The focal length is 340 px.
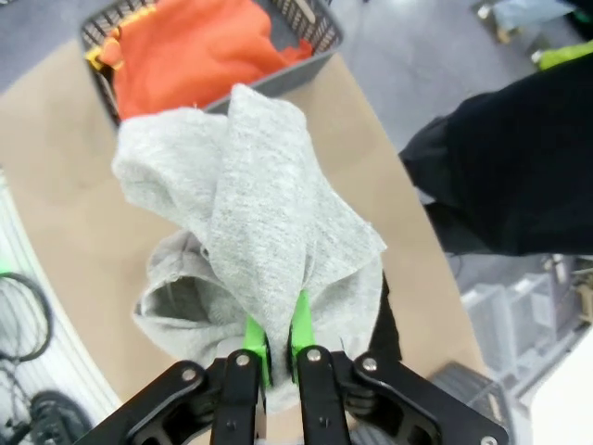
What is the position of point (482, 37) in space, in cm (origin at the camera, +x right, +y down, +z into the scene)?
(107.9, -111.1, 152.4)

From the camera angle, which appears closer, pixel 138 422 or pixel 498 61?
pixel 138 422

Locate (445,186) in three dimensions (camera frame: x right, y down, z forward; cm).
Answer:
(32.7, -9.3, 69.1)

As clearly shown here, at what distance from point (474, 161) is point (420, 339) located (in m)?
0.338

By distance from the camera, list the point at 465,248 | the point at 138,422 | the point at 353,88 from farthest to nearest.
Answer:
the point at 465,248, the point at 353,88, the point at 138,422

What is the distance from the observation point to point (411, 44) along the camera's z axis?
57.21 inches

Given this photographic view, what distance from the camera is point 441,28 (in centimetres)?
148.0

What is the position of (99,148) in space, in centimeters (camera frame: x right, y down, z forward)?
(-30.4, -12.4, 45.0)

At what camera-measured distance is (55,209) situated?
0.442 m

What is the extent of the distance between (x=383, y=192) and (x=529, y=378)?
180.5 centimetres

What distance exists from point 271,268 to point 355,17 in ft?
5.530

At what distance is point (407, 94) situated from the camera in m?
1.456

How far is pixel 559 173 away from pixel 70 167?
734 millimetres

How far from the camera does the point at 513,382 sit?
4.913 ft

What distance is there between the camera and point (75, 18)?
1186 mm

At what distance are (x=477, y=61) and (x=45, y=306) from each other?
2114 mm

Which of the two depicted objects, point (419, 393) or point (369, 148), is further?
point (369, 148)

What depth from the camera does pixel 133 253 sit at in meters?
0.464

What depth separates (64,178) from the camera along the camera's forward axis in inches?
17.43

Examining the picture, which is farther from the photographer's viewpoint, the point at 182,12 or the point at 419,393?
the point at 182,12

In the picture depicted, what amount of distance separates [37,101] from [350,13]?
4.808 feet

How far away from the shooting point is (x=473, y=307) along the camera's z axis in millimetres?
1490

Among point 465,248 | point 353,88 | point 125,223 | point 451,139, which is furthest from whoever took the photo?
point 465,248
